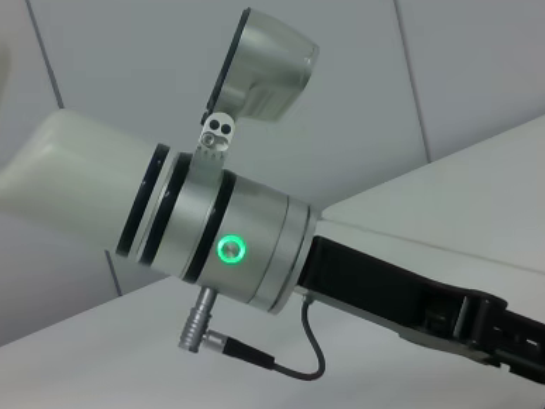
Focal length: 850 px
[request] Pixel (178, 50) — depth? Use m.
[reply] 0.886 metres.
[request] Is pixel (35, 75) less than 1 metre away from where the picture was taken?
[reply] Yes.
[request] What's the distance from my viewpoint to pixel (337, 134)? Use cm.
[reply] 98.3 centimetres.
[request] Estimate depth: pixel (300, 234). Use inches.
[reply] 16.3 inches.
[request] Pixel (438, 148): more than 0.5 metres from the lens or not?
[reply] Yes.
